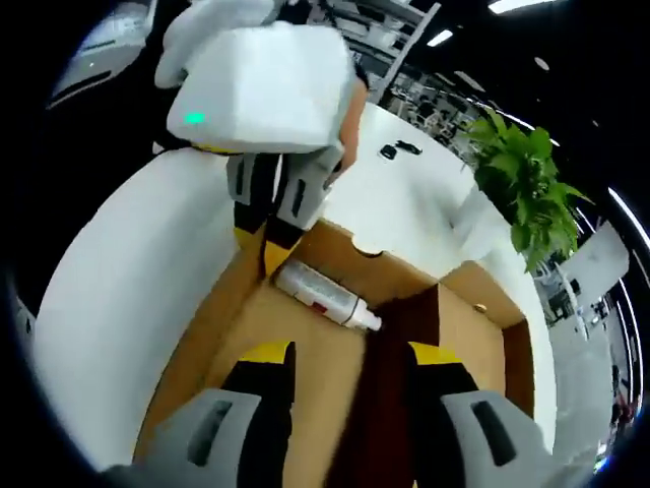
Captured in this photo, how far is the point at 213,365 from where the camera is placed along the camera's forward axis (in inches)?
5.69

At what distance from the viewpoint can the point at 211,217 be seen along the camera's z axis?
232 mm

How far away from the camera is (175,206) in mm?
214

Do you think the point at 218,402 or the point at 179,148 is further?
the point at 179,148

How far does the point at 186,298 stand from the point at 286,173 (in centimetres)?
15.5

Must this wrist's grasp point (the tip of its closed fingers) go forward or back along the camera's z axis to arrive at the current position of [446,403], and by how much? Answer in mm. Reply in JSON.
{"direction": "back", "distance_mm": 77}

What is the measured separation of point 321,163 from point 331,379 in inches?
7.42

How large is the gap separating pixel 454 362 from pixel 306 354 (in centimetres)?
14.8

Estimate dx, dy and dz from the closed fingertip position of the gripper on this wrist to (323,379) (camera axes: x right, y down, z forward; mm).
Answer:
(-26, 71, 49)

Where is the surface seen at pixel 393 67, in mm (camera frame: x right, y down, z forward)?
(527, -1737, 1475)

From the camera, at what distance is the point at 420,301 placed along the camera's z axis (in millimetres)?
195

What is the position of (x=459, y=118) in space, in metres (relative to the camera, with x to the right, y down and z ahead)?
(3.243, -3.469, 4.319)

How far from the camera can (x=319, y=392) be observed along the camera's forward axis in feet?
0.549

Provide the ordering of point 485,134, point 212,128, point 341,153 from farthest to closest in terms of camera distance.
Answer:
point 485,134
point 341,153
point 212,128

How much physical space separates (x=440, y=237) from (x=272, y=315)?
37.5cm

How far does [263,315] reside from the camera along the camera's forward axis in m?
0.194

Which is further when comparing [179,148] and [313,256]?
[179,148]

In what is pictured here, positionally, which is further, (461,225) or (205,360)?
(461,225)

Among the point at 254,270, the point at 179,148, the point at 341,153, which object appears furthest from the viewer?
the point at 179,148

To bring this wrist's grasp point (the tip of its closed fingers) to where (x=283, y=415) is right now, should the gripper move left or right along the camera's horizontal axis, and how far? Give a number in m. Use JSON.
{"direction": "left", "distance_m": 0.030}

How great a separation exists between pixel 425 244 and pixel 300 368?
0.311m

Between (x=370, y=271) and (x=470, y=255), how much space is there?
0.382 metres

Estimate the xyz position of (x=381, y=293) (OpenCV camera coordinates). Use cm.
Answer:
(4.4, 4.7, 21.4)

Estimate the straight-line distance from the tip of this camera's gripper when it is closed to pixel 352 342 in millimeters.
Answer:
98

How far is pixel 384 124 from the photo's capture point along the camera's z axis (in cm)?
87.6

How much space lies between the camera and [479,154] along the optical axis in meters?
0.386

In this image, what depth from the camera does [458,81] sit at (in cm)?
378.0
